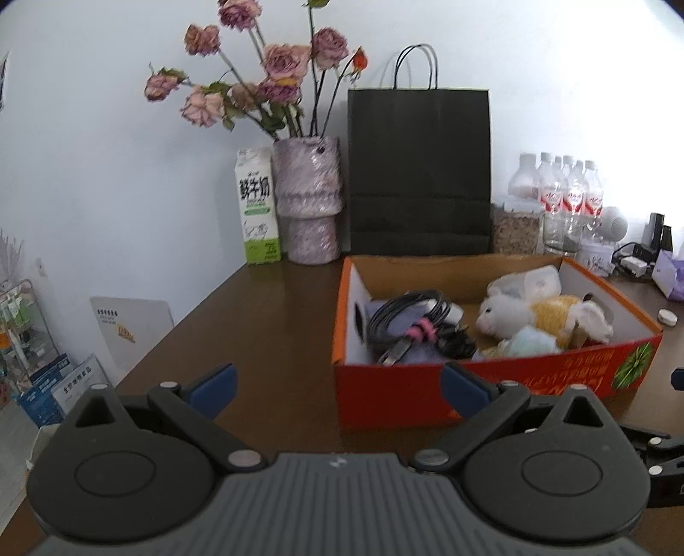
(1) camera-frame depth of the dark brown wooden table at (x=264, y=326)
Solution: Close to 41.4 centimetres.
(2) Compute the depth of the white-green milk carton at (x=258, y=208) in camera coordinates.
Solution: Depth: 60.3 centimetres.
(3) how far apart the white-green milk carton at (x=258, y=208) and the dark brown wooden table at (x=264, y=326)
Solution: It's about 28.5 centimetres.
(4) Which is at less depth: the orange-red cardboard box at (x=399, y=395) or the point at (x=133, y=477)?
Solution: The point at (x=133, y=477) is nearer.
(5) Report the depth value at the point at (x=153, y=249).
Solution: I'd say 79.9 centimetres.
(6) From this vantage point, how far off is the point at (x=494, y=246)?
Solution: 54.4 centimetres from the camera.
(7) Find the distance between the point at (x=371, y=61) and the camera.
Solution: About 53.3 centimetres.
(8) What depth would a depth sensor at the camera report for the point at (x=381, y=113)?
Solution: I'd estimate 49.4 centimetres.
